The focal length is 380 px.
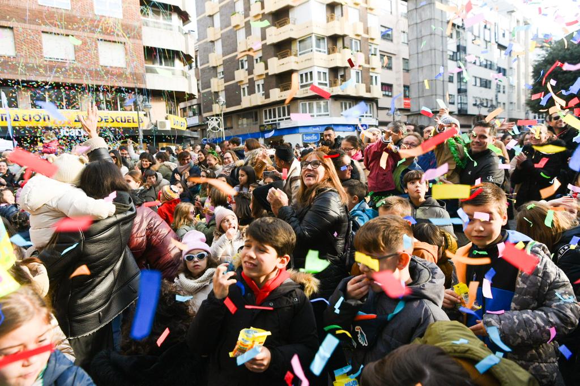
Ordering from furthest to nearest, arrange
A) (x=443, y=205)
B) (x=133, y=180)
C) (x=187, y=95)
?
(x=187, y=95) → (x=133, y=180) → (x=443, y=205)

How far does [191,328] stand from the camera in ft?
6.86

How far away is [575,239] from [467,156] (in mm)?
2420

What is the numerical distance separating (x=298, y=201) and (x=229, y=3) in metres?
37.5

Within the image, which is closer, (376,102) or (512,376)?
(512,376)

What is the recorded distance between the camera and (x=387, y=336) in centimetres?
194

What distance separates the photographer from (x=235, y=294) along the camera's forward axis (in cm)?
214

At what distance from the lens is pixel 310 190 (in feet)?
10.4

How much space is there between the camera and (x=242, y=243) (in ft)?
11.7

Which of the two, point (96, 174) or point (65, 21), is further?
point (65, 21)

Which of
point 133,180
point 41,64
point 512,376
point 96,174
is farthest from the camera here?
point 41,64

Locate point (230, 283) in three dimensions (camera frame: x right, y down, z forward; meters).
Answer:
(-0.31, 0.48, 1.99)

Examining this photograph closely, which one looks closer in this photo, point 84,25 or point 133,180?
point 133,180

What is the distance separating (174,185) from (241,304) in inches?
179

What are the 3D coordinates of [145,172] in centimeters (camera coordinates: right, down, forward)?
(-245, -35, 637)

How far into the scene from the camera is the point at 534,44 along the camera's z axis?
6168 mm

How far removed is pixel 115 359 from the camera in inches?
94.5

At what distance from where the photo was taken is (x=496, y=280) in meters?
2.18

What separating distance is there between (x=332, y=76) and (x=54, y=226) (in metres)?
31.0

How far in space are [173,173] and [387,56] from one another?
34.6 metres

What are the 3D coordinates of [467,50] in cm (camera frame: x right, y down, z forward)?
(1911, -1539, 4044)

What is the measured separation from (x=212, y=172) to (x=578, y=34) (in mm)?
7617

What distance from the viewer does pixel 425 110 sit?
20.7ft
